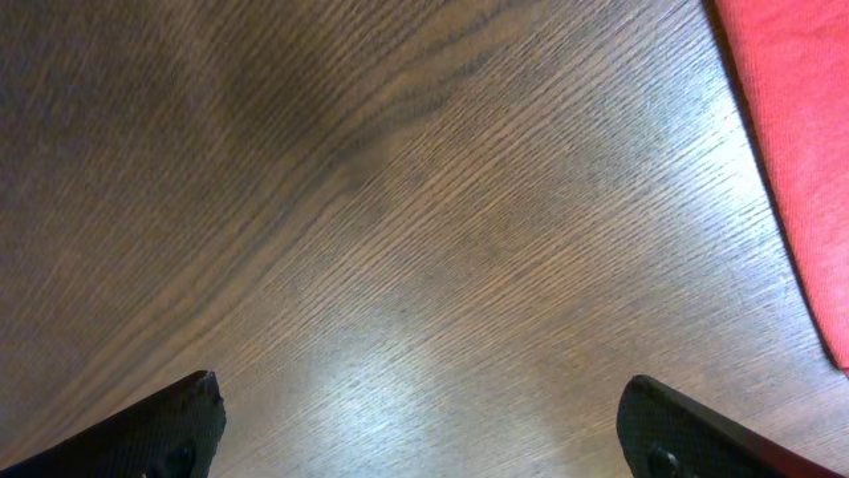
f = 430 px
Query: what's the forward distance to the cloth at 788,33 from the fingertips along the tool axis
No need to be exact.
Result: 7cm
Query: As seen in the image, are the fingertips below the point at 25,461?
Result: No
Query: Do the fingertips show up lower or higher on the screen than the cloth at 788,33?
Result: Lower
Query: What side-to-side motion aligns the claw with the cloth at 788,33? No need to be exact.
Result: Right: 11cm
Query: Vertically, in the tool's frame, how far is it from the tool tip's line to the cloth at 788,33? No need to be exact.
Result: Up: 7cm
